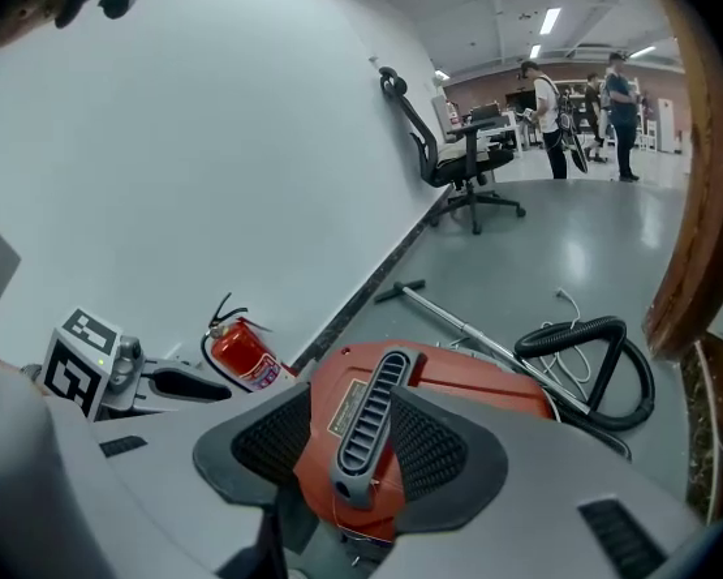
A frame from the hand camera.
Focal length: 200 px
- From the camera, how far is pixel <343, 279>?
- 906 mm, roughly.
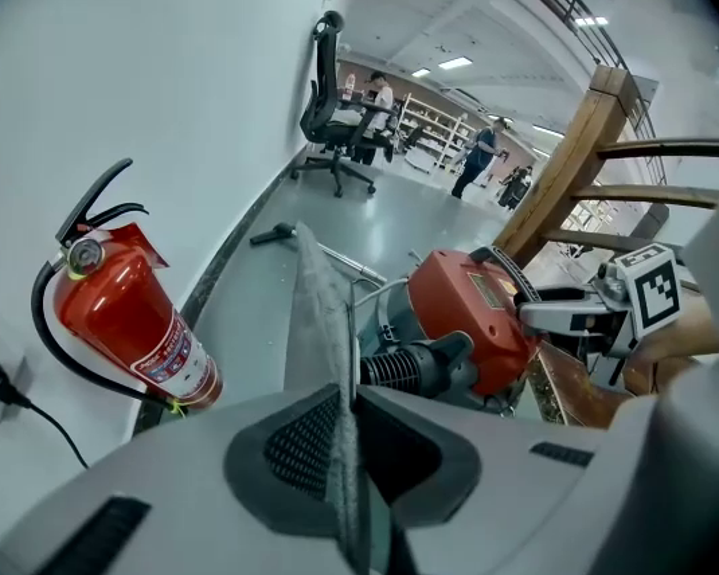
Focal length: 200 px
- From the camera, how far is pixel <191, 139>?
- 303 mm, roughly.
